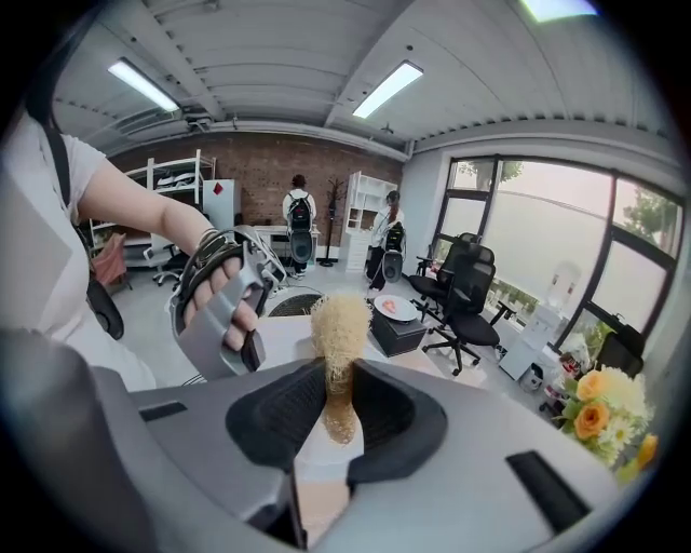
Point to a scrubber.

340,322

